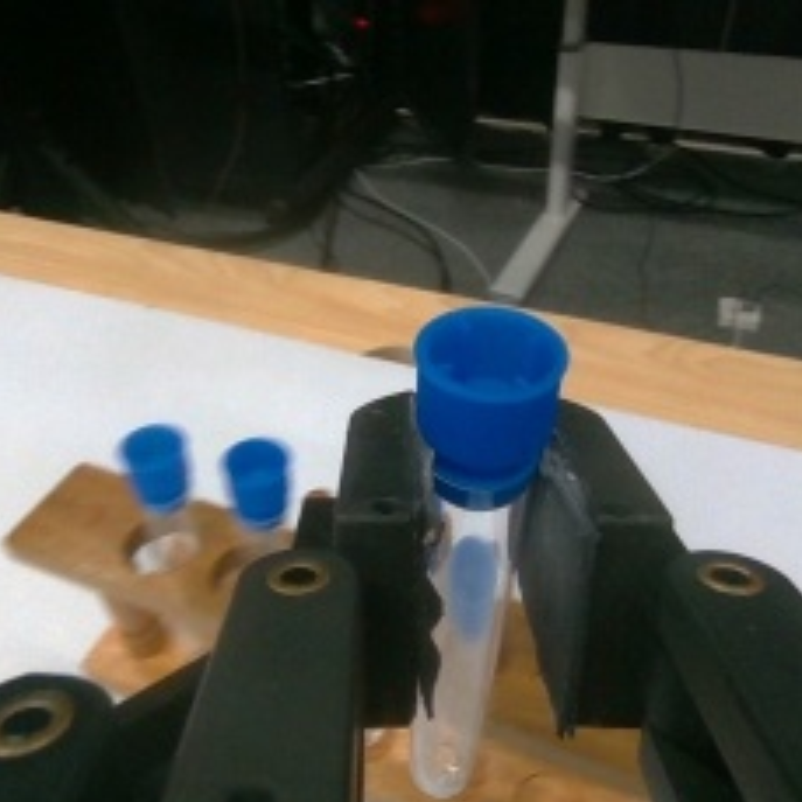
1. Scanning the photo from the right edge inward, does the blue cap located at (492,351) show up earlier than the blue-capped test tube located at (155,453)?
yes
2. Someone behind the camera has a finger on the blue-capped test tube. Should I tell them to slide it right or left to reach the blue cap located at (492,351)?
right
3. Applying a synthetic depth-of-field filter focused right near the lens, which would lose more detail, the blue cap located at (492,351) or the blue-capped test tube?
the blue-capped test tube
